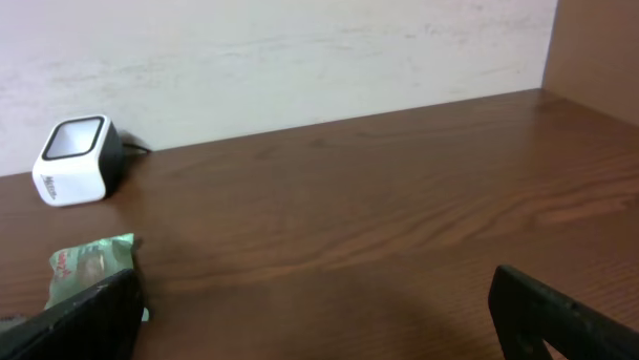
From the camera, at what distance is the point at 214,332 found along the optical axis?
0.879 ft

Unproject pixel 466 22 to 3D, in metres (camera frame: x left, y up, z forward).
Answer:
(-0.234, 0.252, 0.543)

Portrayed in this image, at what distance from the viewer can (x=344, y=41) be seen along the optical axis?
52.6cm

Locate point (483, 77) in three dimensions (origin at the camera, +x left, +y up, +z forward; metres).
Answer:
(-0.286, 0.180, 0.597)

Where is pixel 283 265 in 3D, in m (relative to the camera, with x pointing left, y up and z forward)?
(0.034, -0.080, 0.321)

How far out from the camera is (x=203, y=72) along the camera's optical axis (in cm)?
51.4

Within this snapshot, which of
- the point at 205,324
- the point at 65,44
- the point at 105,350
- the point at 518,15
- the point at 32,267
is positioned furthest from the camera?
the point at 518,15

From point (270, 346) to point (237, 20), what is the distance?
1.415ft

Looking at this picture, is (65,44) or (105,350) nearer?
(105,350)

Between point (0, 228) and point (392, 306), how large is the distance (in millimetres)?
493

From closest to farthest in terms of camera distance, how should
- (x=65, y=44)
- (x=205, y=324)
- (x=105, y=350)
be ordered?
(x=105, y=350) < (x=205, y=324) < (x=65, y=44)

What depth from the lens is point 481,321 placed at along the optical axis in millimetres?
253

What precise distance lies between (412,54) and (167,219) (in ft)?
1.461

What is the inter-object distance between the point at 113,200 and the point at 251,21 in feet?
1.037

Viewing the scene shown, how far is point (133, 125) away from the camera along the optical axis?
1.766 feet

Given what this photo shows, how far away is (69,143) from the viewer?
450 mm

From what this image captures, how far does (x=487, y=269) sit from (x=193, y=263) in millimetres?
271

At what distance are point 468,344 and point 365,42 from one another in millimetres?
443

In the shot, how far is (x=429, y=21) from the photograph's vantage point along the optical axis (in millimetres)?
532

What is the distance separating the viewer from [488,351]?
0.766ft

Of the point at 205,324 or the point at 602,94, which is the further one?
the point at 602,94

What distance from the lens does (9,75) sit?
0.475m

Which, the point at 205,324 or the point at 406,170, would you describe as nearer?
the point at 205,324
